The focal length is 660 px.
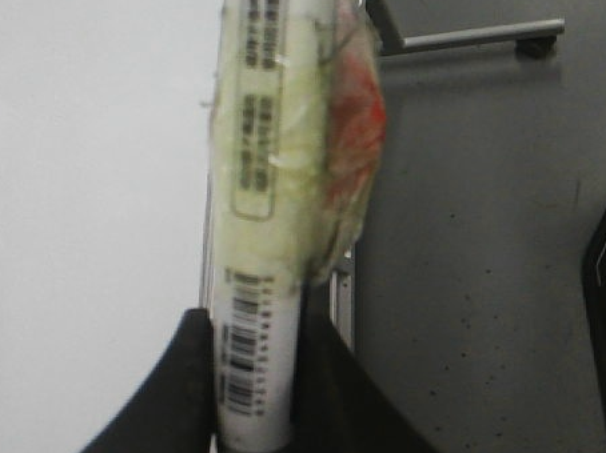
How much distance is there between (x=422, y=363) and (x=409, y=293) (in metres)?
0.117

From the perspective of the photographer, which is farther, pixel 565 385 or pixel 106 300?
pixel 565 385

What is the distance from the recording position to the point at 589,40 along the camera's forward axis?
1.166 metres

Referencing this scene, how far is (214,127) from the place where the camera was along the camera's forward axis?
0.090m

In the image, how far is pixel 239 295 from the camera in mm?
92

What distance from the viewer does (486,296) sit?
44.99 inches

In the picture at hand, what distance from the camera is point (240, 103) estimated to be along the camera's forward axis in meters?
0.081

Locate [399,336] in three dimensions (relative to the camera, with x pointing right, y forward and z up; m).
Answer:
(0.167, 1.180, -0.190)

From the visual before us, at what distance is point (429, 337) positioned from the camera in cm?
116.3

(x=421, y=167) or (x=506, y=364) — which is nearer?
(x=506, y=364)

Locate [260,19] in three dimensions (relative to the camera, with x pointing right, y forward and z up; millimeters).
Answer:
(-5, 77, 25)

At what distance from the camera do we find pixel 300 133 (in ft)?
0.275

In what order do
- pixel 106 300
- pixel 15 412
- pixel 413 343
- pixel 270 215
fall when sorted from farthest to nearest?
pixel 413 343, pixel 106 300, pixel 15 412, pixel 270 215

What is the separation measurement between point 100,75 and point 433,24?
3.275ft

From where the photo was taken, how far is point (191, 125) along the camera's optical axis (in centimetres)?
42.5

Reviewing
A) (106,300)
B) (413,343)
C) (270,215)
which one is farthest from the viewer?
(413,343)

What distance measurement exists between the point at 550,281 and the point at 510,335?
0.108 m

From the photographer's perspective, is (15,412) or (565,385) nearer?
(15,412)

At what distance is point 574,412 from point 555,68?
570 mm

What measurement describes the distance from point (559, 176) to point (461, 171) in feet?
0.520

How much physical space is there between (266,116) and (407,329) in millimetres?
1127

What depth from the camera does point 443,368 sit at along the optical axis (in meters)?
1.149

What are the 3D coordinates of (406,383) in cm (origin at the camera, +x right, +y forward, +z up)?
(17.4, 116.5, -26.5)
